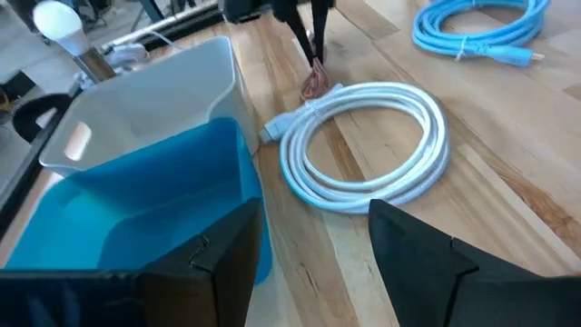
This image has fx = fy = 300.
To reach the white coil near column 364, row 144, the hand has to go right.
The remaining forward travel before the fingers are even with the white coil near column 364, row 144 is 0.169 m.
